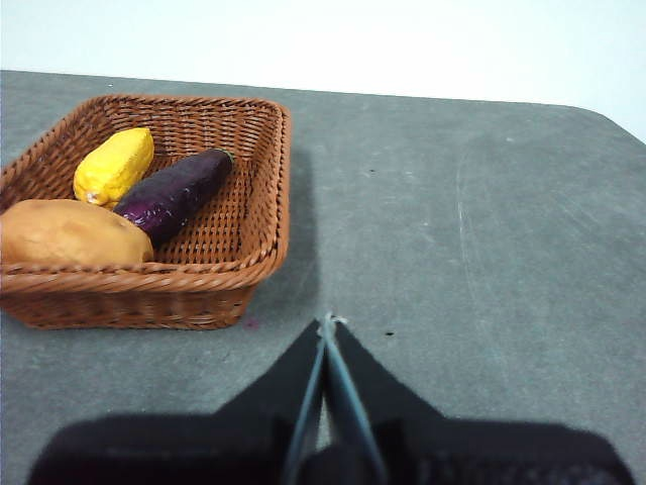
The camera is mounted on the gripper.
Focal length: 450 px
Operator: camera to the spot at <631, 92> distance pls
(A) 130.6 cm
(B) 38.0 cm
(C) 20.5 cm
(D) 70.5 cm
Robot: D
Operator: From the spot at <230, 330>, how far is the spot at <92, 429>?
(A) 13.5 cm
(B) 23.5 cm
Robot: B
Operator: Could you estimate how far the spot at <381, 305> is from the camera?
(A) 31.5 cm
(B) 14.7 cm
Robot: A
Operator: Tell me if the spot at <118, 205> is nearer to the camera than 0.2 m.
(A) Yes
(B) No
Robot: B
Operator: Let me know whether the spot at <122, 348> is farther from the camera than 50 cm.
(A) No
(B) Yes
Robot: A
